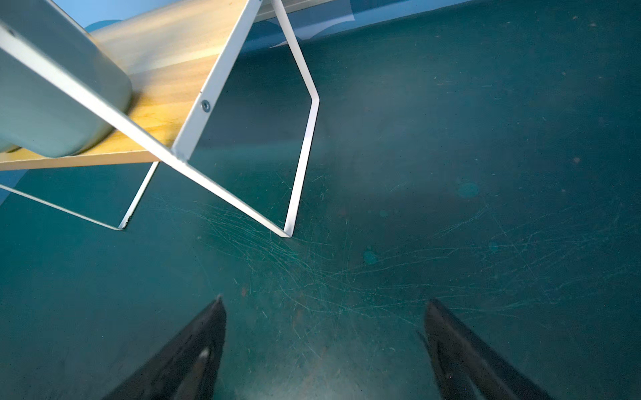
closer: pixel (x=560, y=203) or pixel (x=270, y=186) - pixel (x=560, y=203)
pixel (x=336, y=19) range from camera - 419 mm
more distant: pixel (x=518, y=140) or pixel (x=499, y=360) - pixel (x=518, y=140)
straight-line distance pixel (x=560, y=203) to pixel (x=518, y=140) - 71 mm
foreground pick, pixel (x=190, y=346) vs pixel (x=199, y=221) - pixel (x=190, y=346)
